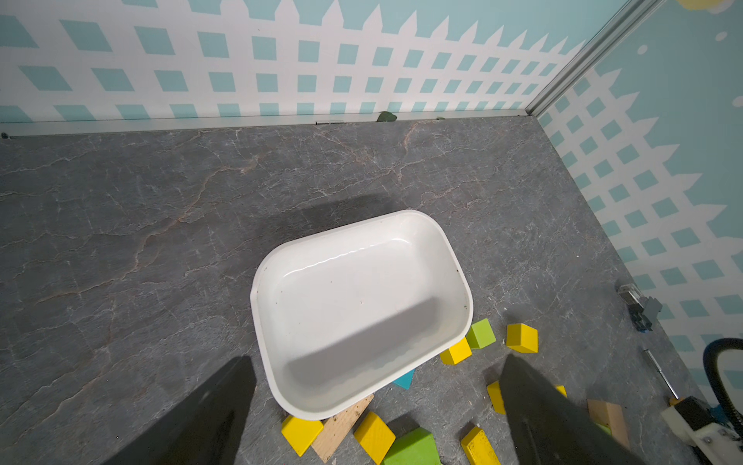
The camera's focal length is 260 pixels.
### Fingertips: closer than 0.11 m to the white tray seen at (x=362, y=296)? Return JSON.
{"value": false}

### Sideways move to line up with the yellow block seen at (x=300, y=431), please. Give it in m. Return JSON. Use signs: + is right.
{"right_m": -0.072}

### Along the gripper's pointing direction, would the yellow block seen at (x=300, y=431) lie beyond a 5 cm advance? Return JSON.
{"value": true}

